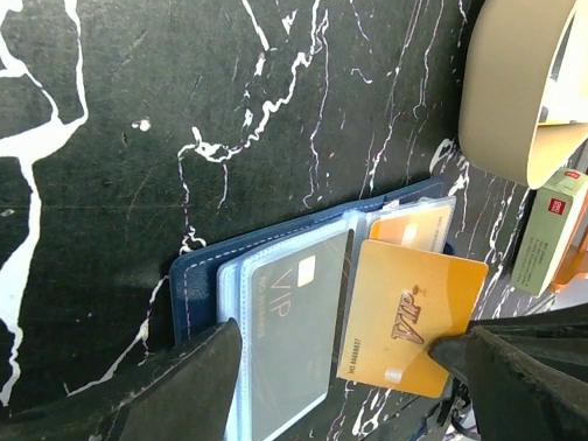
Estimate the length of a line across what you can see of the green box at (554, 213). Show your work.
Physical span: about 12.3 cm
Edges: (525, 292), (570, 170)
Apparent span = sqrt((570 - 525)^2 + (292 - 170)^2) = 130 px
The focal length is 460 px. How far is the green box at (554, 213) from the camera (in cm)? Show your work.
Distance from the camera = focal length * physical span / apparent span = 460 * 12.3 / 130 = 43.5 cm
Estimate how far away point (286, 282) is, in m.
0.162
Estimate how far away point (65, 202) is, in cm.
10.3
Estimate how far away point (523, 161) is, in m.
0.214
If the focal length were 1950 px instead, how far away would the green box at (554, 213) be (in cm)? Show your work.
Distance from the camera = focal length * physical span / apparent span = 1950 * 12.3 / 130 = 184.5 cm
